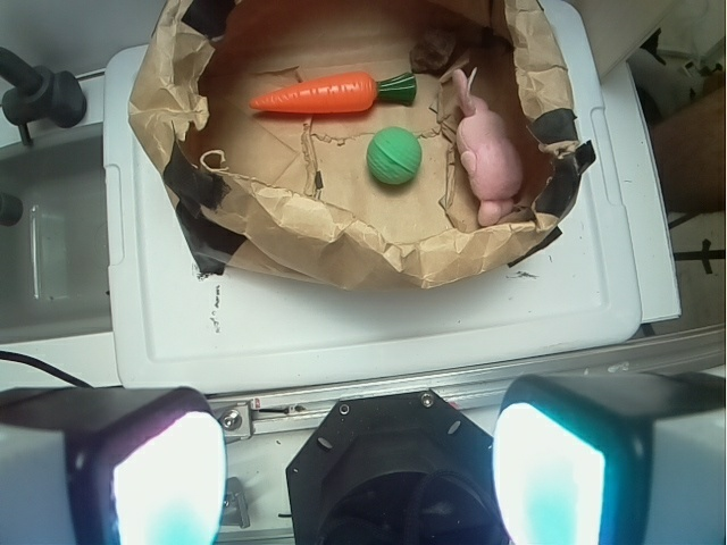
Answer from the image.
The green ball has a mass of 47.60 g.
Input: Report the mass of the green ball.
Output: 47.60 g
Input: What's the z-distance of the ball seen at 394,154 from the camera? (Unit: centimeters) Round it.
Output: about 28 cm
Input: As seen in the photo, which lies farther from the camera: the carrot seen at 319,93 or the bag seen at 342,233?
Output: the carrot
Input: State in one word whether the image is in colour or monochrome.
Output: Colour
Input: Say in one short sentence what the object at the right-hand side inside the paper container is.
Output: It is a pink toy animal that looks like a rabbit.
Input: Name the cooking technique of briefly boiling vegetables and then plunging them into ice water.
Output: Blanching
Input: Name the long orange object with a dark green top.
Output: A toy carrot
